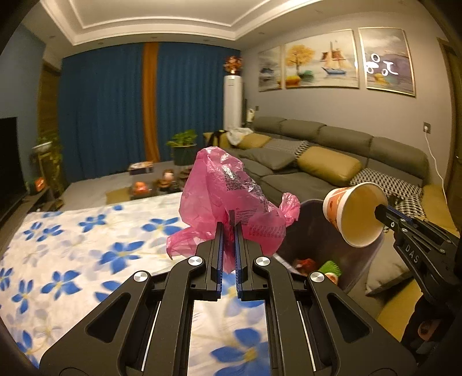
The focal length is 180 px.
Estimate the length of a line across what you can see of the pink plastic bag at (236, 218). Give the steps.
Actual size ≈ 8.7 cm
Edges: (181, 197), (284, 236)
Apparent size = √((284 - 181)² + (236 - 197)²) = 110 px
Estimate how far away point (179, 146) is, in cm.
125.8
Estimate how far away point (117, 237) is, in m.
0.360
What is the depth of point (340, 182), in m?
1.310
